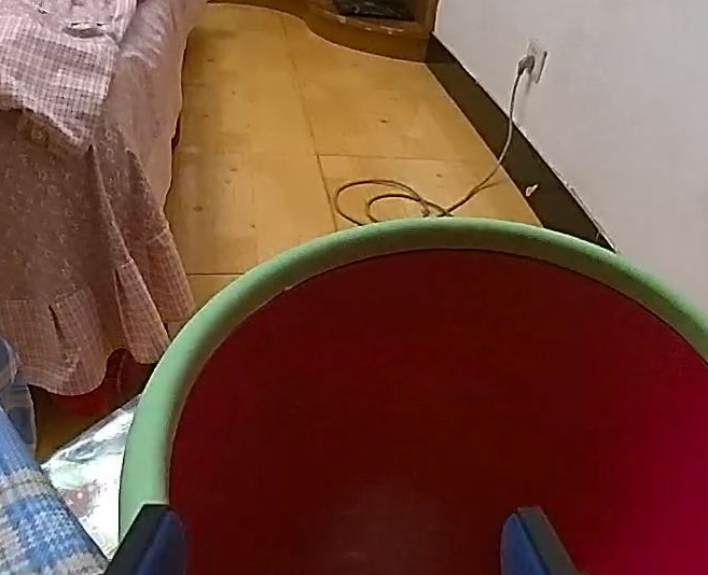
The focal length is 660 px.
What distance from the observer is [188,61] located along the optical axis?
210.2 cm

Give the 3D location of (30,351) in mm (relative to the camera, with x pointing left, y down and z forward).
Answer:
(391, 71, 733)

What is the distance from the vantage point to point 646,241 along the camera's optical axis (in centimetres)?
112.1

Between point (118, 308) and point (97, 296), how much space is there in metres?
0.029

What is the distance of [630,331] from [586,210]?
1127mm

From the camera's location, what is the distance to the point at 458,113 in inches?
78.40

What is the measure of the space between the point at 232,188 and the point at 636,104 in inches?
34.41

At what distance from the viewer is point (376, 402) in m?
0.301

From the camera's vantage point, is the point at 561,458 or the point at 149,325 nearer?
the point at 561,458

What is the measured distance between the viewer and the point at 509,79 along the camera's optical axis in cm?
168.0

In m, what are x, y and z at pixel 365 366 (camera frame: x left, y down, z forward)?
(-0.005, 0.034, 0.285)

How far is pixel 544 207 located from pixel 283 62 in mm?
1119

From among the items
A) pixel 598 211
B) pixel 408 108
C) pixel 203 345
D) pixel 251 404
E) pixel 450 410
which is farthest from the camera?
pixel 408 108

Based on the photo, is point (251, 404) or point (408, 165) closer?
point (251, 404)

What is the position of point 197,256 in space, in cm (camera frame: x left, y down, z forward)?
(29.9, -6.1, 125.0)

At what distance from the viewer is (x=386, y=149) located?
1.713 m

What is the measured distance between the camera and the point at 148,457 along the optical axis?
0.160 m

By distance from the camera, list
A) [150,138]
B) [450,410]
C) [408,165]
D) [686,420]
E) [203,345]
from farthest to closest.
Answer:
[408,165]
[150,138]
[450,410]
[686,420]
[203,345]

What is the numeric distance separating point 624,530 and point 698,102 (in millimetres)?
907

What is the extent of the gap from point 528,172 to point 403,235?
139.2 cm

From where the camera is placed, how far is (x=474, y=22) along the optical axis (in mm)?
1896

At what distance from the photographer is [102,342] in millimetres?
765

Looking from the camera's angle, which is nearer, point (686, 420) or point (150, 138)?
point (686, 420)
